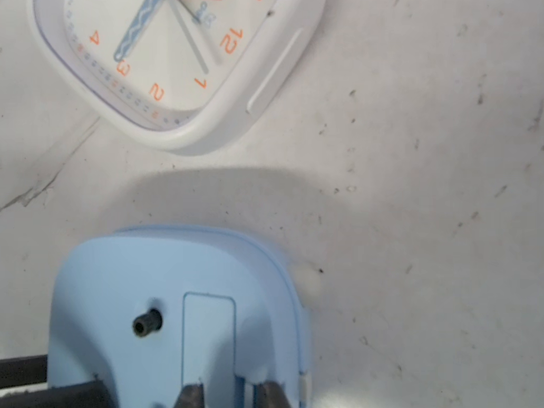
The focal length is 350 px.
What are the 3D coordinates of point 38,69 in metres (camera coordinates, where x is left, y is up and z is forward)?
(0.127, 0.068, 0.177)

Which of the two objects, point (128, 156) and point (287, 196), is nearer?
point (287, 196)

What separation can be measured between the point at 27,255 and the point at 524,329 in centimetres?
21.6

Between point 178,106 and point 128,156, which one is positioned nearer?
point 178,106

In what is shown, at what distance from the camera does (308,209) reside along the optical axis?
0.439 feet

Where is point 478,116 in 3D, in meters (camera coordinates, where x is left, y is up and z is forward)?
(-0.063, 0.026, 0.119)

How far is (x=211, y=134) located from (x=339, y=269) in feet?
0.207

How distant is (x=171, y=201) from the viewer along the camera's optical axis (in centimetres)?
15.1

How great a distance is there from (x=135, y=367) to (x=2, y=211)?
0.139m

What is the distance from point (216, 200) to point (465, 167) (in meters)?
0.087

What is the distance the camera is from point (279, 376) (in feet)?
0.319

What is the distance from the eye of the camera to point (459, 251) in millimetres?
120

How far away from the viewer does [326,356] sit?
132mm

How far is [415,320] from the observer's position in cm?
12.4

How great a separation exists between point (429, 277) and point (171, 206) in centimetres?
10.1

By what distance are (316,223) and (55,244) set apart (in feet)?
0.440

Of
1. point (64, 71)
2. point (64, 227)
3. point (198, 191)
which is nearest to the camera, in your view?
point (64, 71)

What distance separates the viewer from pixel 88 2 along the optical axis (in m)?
0.123

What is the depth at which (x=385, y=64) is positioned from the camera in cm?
12.7

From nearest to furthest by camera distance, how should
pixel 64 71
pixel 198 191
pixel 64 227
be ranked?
pixel 64 71 < pixel 198 191 < pixel 64 227

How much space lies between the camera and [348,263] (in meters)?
0.130

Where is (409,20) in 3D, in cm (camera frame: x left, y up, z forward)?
(-4.5, 5.7, 12.5)
